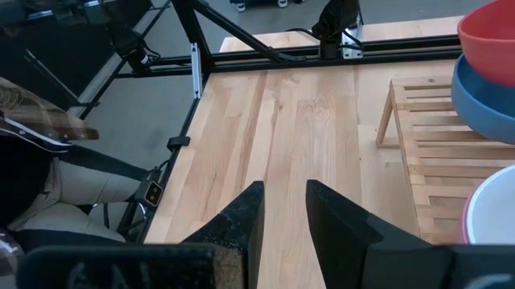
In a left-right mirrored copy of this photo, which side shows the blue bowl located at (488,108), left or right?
left
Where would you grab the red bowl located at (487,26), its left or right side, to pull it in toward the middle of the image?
left
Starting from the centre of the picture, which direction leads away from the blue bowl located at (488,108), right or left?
left
